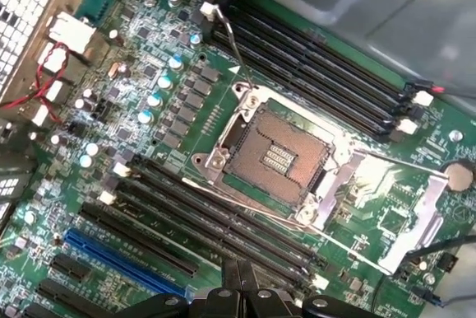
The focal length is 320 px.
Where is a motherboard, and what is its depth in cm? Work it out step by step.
Pixel: (310, 168)
Edge pixels: (38, 167), (470, 167)
Apparent span = 470 - 38 = 432 px
Real span ≈ 29.8 cm
Distance from the camera = focal length * real span / apparent span = 320 * 29.8 / 432 = 22.1 cm
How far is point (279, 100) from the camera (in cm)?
21.9
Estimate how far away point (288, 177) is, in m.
0.22
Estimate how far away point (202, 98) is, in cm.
21.4
